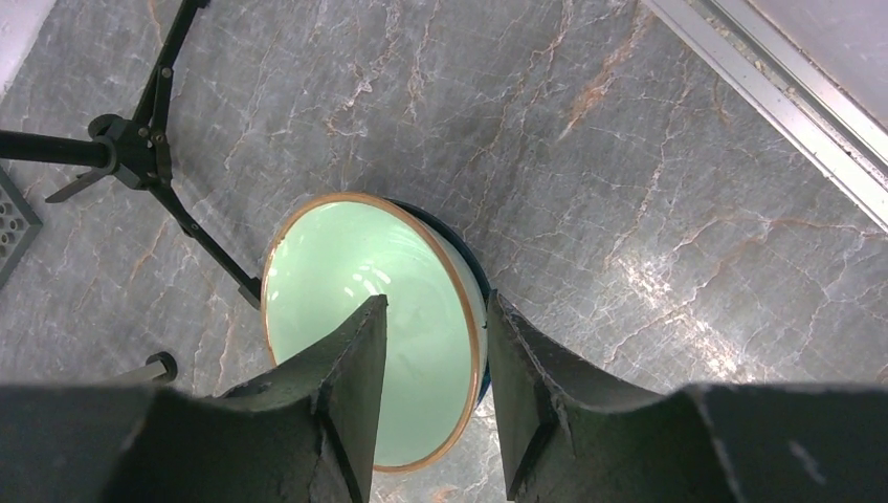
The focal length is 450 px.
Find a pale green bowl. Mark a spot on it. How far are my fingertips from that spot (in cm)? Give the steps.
Where the fingertips would meet: pixel (437, 304), depth ~ 15.0 cm
Pale green bowl: pixel (356, 250), depth ~ 20.9 cm
Ahead = object depth - fingertip depth = 20.9 - 15.0 = 5.9 cm
Right of the fingertips ~ -3.8 cm
Down from the fingertips ~ -1.8 cm
Distance = sqrt(ahead**2 + right**2 + down**2) = sqrt(5.9**2 + (-3.8)**2 + (-1.8)**2) = 7.2 cm
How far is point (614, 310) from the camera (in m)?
0.23
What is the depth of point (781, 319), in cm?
20.9
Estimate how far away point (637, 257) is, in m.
0.23
